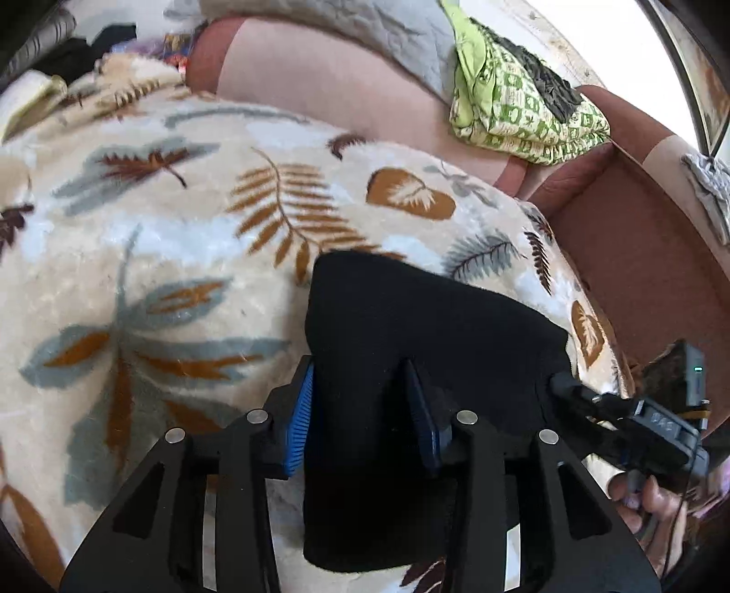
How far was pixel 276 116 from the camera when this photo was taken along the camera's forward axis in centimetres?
34.0

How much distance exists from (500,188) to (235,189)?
23.61 inches

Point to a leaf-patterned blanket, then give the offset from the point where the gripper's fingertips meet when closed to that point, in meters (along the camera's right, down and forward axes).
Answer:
(159, 237), offset (-0.126, -0.073, 0.010)

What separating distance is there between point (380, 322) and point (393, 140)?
18.17 inches

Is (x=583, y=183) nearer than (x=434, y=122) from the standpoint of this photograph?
No

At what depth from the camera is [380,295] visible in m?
0.155

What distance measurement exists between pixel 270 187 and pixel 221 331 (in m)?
0.149

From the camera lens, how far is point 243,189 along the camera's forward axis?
21.0cm

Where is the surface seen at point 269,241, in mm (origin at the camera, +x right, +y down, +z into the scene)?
(-65, -41, 190)

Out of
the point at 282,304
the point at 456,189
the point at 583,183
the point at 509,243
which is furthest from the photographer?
the point at 583,183

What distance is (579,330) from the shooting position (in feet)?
1.128

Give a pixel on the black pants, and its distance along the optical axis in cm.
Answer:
(410, 328), 14.9 cm

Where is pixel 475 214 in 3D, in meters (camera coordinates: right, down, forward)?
(0.172, -0.128, 0.388)

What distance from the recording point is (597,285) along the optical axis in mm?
502

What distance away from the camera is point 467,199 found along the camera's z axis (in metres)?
0.415

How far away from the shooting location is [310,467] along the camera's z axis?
0.105 meters

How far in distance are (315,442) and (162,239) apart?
0.148 metres

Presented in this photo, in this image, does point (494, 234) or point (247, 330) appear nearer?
point (247, 330)

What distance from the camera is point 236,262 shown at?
0.546ft

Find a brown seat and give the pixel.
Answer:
(638, 255)
